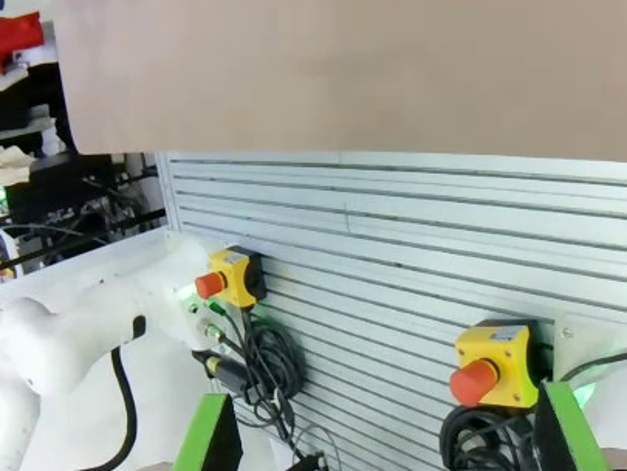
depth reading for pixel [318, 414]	93.6cm
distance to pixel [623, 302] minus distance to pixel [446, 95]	7.4cm
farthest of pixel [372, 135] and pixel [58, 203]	Pixel [58, 203]
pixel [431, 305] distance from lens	65.6cm
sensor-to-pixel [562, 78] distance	31.9cm
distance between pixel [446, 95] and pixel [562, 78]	9.3cm
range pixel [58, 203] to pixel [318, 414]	250.1cm
